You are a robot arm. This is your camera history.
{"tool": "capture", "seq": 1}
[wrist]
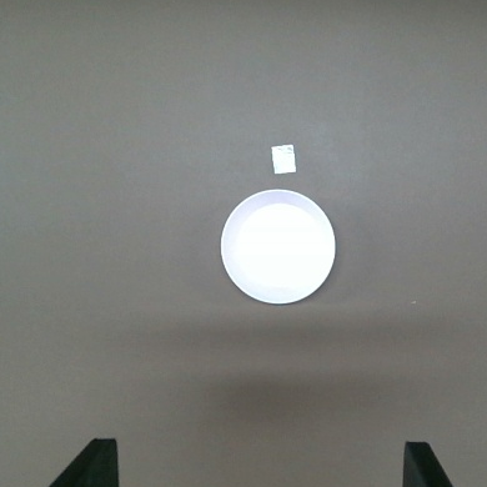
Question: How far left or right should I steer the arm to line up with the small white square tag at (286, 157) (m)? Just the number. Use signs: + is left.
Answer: -0.002

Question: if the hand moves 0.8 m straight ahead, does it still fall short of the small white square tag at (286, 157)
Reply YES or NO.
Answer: NO

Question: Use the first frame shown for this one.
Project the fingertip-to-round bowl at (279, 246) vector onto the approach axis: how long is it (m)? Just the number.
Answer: 0.384

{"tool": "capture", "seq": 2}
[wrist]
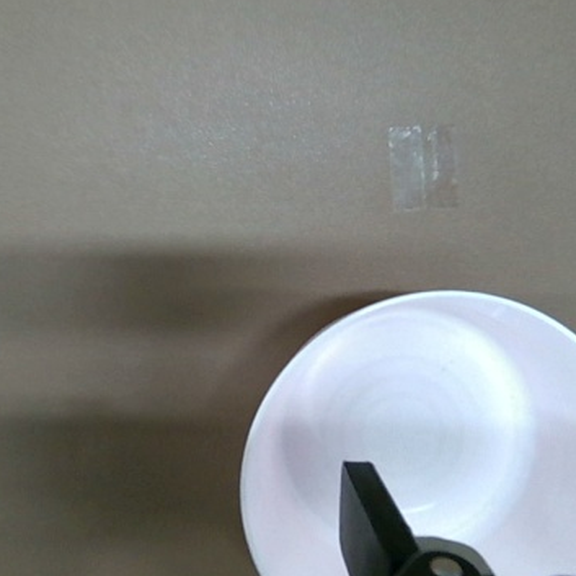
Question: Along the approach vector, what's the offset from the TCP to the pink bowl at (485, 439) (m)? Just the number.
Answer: 0.060

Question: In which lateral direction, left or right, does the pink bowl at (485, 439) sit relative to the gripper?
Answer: right

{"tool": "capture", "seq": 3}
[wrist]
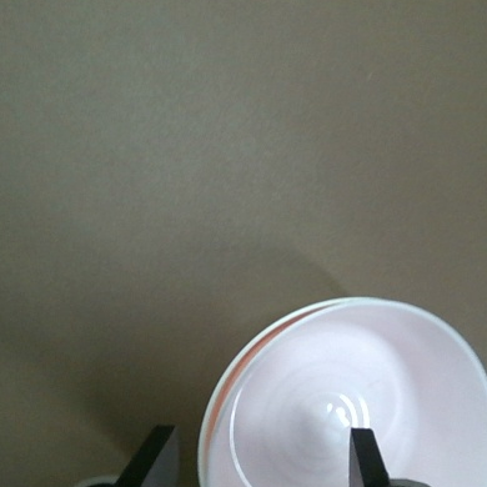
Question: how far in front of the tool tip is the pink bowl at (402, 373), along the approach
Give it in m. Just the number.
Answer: 0.048

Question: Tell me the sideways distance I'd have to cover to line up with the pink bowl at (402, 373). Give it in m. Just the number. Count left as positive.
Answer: -0.058

